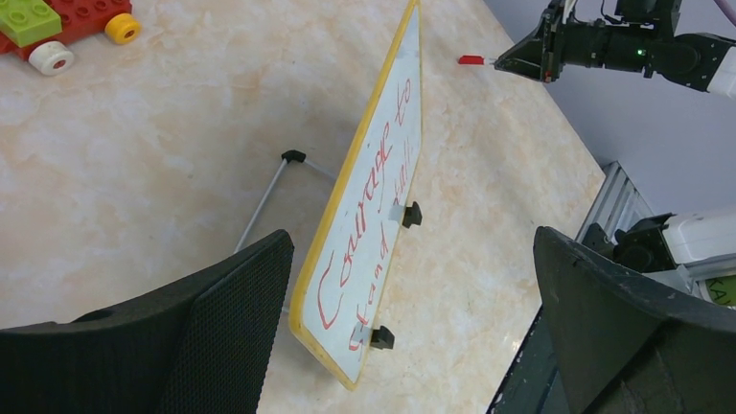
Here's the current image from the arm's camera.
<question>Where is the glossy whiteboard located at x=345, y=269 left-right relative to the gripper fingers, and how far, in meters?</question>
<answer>Left by 0.045 m</answer>
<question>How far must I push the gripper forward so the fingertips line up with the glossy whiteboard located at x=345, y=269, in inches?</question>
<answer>2.1 in</answer>
